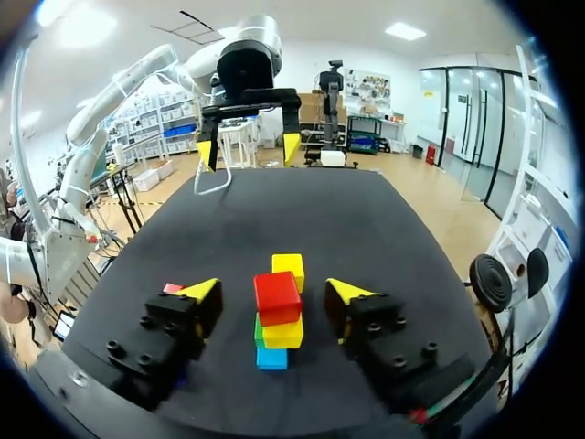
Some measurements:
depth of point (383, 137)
About 375.9 cm from the camera.
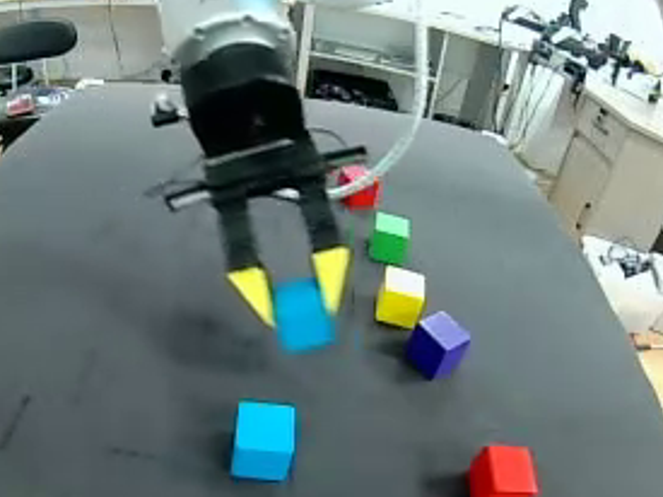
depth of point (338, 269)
About 31.2 cm from the camera.
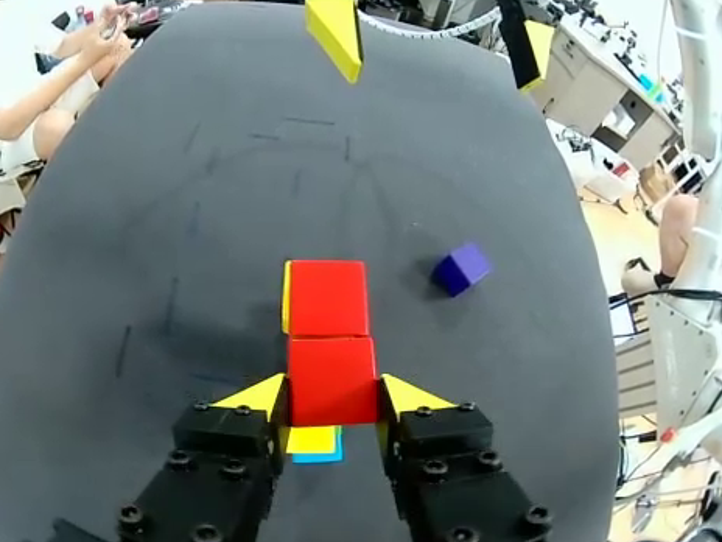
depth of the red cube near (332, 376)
About 10.9 cm from the camera.
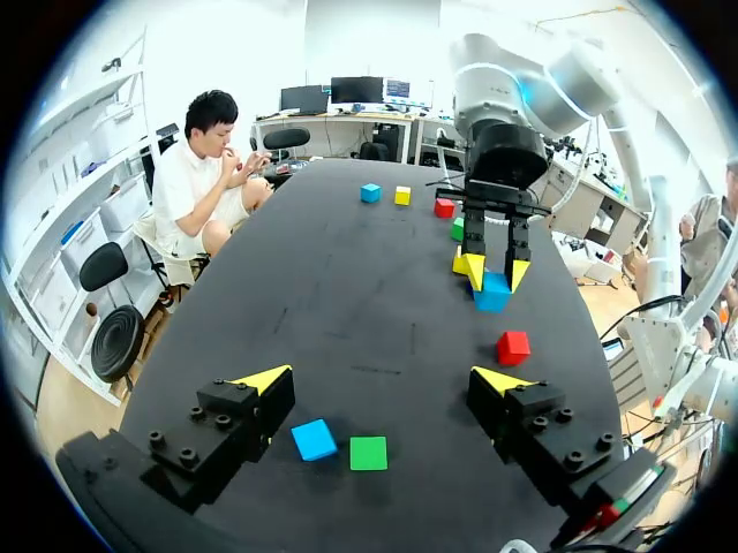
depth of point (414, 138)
About 236.2 cm from the camera.
